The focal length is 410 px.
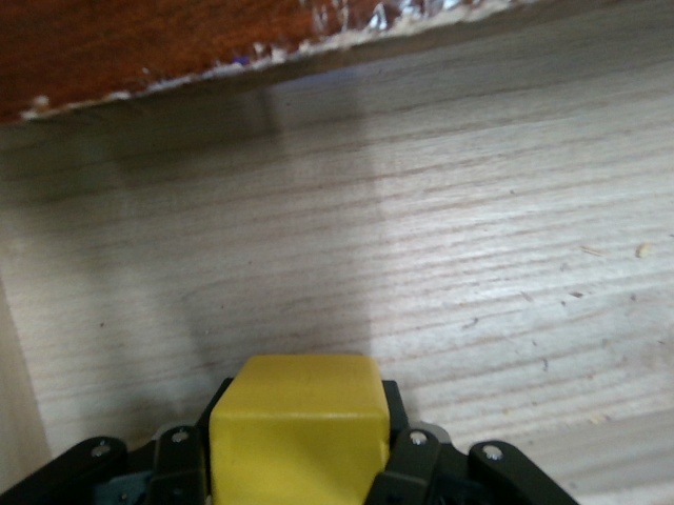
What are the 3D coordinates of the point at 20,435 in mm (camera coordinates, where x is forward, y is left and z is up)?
(165, 131, -74)

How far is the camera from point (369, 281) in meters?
0.167

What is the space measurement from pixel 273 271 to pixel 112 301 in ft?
0.227

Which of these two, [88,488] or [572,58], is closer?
[88,488]

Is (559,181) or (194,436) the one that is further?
(559,181)

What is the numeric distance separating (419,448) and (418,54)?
5.53 inches

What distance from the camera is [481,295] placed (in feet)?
0.549

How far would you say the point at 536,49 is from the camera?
0.158 meters

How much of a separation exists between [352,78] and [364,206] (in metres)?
0.051

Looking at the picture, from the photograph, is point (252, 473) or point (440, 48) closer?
point (252, 473)

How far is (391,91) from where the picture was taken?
6.31 inches

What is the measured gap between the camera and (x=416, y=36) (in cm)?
8.0

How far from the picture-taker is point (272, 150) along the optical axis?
163 millimetres

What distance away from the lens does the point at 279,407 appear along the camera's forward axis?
0.112m

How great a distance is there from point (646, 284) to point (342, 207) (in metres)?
0.129

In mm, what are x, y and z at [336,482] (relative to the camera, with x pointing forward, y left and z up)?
(110, 1, -62)

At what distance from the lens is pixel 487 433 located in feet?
0.566

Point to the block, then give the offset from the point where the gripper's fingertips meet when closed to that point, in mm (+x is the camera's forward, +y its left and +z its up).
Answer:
(297,421), offset (-56, 0, 15)
